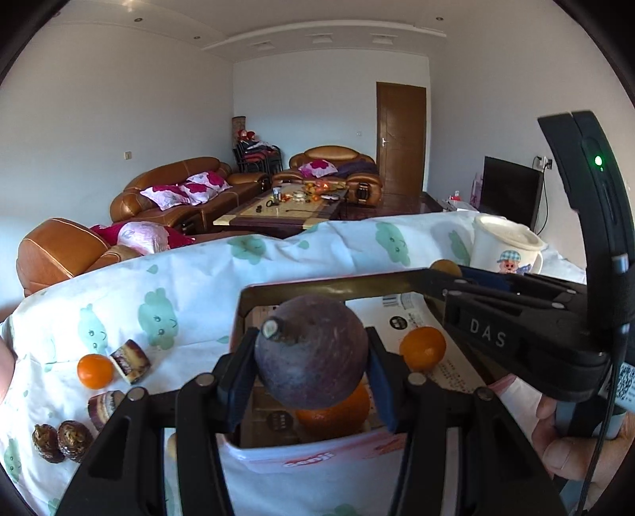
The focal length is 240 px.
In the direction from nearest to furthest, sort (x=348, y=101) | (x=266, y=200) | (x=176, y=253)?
1. (x=176, y=253)
2. (x=266, y=200)
3. (x=348, y=101)

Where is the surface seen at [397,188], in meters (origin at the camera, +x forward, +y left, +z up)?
(4.018, -1.580, 1.507)

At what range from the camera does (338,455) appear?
10.4cm

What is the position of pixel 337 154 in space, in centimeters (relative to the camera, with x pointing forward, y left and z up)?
(353.6, -43.6, 186.1)

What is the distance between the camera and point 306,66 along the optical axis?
315.0 cm

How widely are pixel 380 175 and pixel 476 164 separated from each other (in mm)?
2012

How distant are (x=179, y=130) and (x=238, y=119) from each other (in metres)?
1.566

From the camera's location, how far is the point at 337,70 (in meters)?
3.129

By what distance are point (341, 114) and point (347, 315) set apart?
441.4cm

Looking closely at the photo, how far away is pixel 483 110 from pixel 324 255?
9.571 ft

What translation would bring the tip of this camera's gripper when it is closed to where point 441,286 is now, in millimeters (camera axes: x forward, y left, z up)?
(9, -84, 25)

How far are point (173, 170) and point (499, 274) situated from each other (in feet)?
10.161

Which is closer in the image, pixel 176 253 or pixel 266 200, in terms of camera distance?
pixel 176 253

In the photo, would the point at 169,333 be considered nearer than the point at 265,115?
Yes

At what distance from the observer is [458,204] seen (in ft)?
5.996

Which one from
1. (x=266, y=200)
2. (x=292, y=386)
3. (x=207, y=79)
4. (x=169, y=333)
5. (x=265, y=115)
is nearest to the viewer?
(x=292, y=386)

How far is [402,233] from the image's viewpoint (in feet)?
0.988

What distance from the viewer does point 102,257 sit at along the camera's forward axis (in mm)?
759

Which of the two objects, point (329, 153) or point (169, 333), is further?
point (329, 153)

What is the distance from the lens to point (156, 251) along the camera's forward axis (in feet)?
3.400

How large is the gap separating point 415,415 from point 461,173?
342.2 centimetres

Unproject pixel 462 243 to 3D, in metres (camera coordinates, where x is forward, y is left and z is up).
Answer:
(0.319, -0.235, 0.043)

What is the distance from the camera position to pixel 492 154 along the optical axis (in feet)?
5.703

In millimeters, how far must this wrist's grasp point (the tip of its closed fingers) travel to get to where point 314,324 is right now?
48

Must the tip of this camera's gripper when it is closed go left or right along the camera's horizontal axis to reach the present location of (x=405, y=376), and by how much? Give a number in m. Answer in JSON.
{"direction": "right", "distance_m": 0.035}

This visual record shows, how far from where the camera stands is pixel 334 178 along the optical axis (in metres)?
3.154

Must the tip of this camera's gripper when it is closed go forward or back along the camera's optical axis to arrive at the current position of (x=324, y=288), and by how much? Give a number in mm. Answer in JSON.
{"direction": "forward", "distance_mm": 99}
